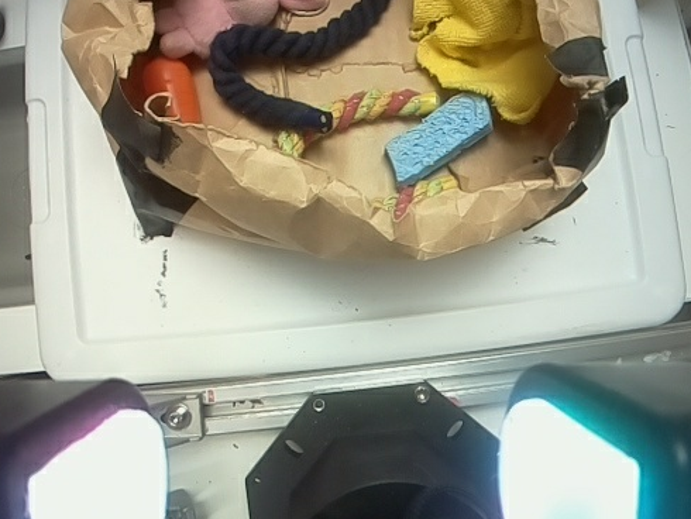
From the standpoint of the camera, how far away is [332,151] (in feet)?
0.939

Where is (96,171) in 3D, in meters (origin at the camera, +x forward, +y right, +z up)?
(0.277, -0.155, 0.055)

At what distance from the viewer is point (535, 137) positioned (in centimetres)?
27.5

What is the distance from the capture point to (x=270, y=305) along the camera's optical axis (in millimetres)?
277

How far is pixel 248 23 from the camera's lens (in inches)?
10.49

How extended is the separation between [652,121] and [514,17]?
11.9cm

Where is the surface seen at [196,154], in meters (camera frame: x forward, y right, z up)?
(0.178, -0.058, 0.041)

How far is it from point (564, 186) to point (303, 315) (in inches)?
6.18

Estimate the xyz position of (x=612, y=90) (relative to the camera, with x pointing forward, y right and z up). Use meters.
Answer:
(0.181, 0.106, 0.066)

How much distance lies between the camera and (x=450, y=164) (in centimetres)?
28.4

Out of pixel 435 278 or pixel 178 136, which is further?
pixel 435 278

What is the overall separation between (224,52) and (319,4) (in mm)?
76

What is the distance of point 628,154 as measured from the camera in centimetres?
29.3

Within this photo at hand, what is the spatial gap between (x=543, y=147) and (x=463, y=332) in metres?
0.117

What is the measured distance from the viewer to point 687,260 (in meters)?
0.295

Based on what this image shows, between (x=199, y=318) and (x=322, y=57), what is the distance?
179mm

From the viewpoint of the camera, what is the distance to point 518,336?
0.928 feet

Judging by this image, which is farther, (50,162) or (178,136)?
(50,162)

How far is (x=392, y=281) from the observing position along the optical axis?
0.280 meters

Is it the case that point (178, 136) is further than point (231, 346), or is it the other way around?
point (231, 346)

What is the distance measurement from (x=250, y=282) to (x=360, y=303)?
0.219ft
